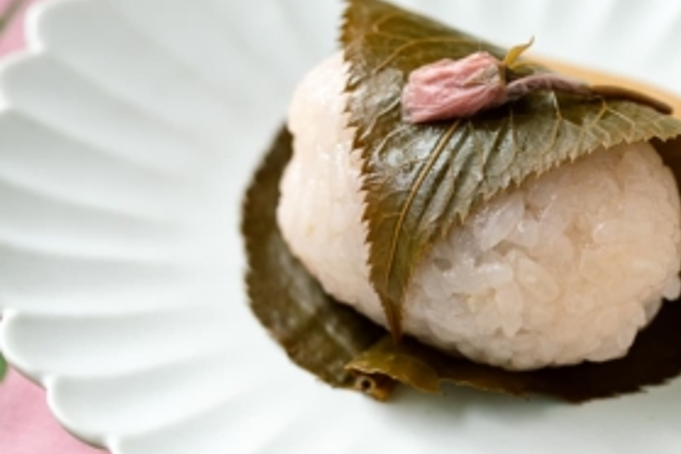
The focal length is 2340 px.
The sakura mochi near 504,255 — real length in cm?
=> That's around 6.7 cm.
